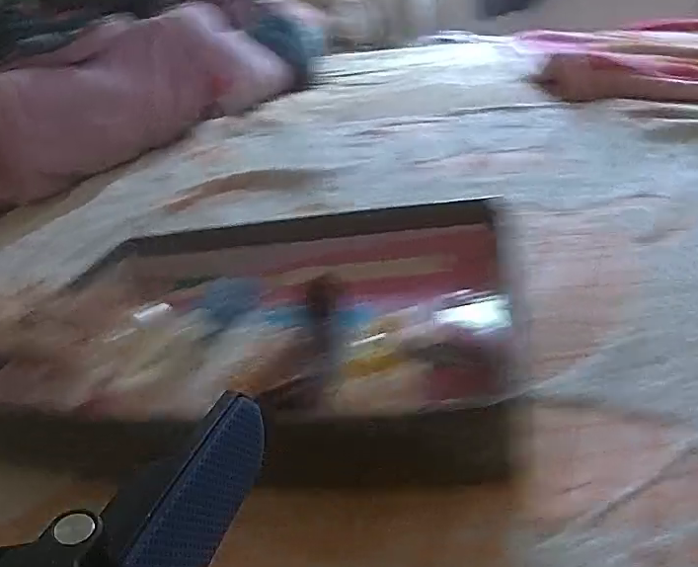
What distance separates the surface at x=693, y=6 from the camera? In centimeters, please. Number only. -> 225.6
Can you tell how far the surface at x=561, y=307 is from the camera? In centimeters, please. Number only. -> 32.6
Is the surface at x=388, y=107 less than 60 centimeters from the camera? Write 1 for yes and 0 for no. -> 0
Looking at this photo, what's the depth of the surface at x=481, y=401? In centimeters, please. Number only. -> 20.3
What depth does the camera see the surface at x=281, y=15 at? In centimeters, please. Number only. -> 129.7
Camera-to-surface at x=416, y=527 range? In centimeters, please. Number only. -> 20.4
